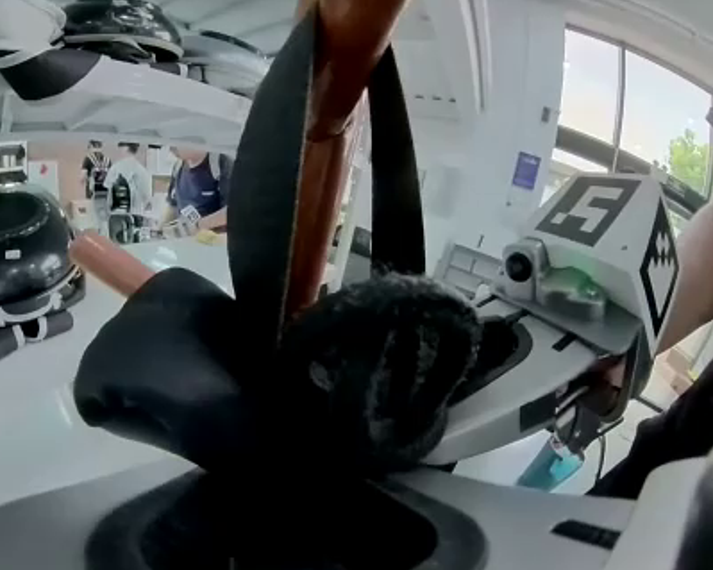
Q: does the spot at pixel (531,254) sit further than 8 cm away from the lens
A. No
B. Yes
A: B
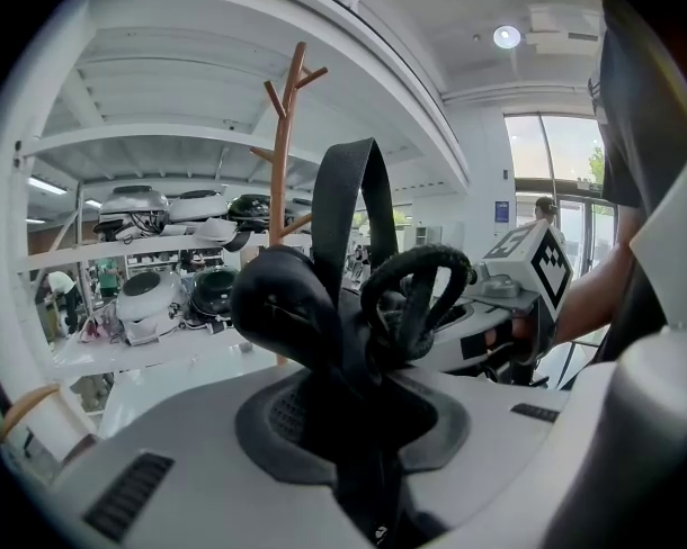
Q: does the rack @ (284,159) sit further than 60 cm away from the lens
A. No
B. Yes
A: A
